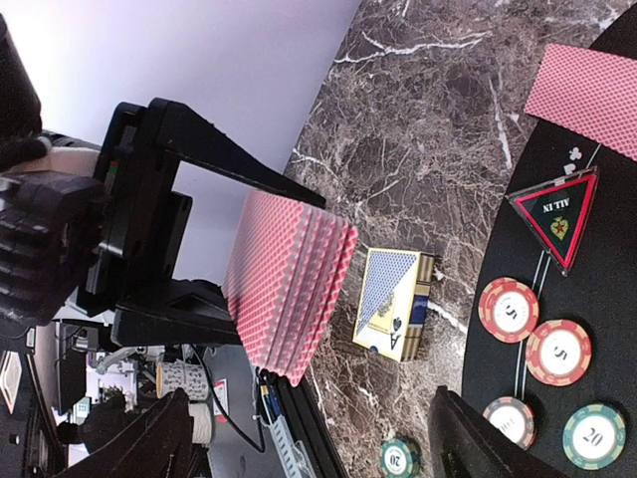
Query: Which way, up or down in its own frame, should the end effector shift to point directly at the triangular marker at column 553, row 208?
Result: up
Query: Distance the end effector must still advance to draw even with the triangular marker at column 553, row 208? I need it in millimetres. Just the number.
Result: 107
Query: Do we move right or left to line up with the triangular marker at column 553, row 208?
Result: right
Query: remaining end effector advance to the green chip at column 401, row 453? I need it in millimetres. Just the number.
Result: 77
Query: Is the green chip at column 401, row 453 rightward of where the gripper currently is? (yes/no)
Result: Yes.
